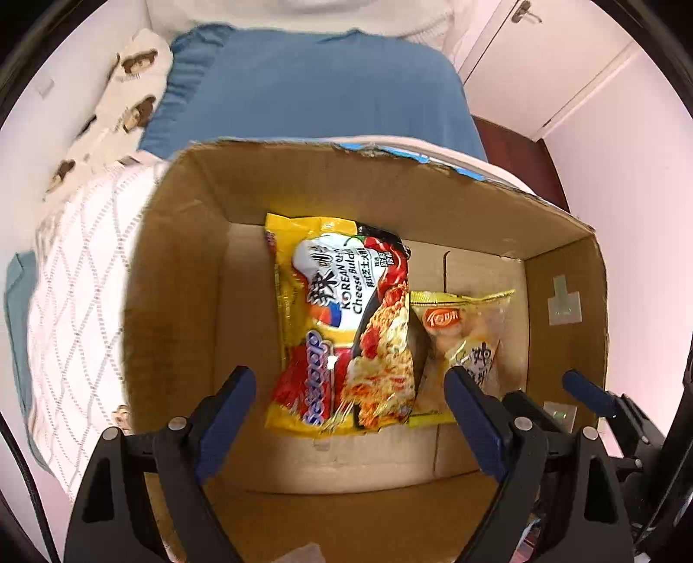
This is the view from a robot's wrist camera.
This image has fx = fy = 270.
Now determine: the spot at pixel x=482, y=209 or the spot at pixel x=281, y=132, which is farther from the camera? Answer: the spot at pixel x=281, y=132
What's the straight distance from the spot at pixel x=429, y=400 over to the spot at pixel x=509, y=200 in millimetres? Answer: 170 millimeters
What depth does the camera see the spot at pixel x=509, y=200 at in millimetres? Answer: 149 millimeters
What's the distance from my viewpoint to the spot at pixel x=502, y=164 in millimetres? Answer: 1372 millimeters
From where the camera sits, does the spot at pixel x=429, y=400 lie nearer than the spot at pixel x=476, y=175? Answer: no
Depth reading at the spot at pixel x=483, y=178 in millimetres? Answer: 137 millimeters
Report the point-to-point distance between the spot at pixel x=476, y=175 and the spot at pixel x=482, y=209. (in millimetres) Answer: 38 millimeters
